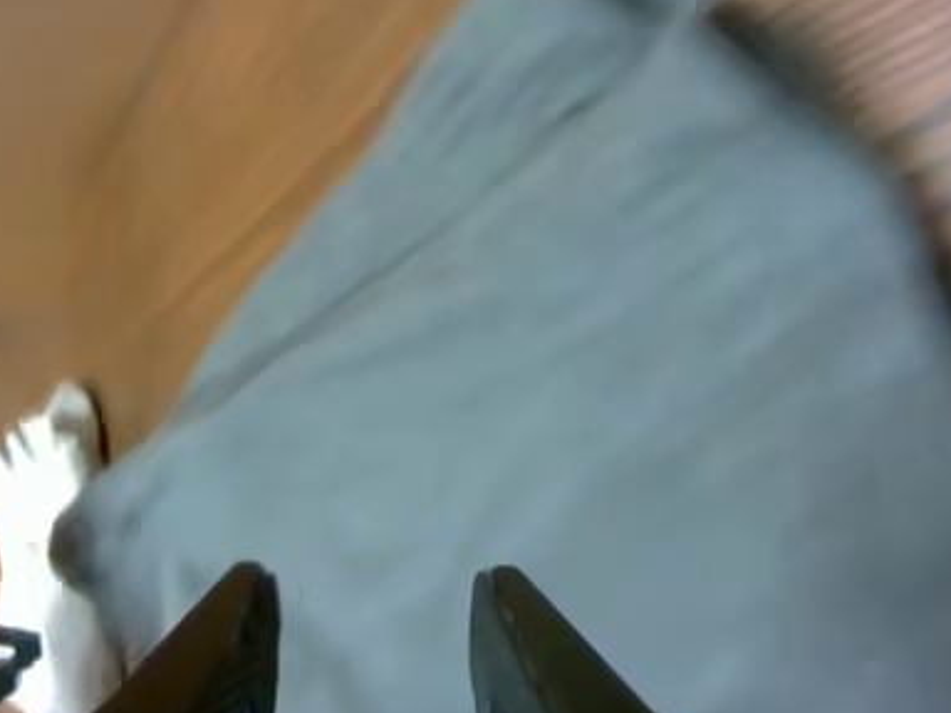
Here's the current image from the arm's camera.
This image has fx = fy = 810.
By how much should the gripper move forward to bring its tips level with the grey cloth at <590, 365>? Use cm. 13.8 centimetres
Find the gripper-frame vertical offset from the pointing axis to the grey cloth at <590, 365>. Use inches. down by 1.6 inches
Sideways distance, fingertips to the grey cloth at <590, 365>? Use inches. right by 2.5 inches
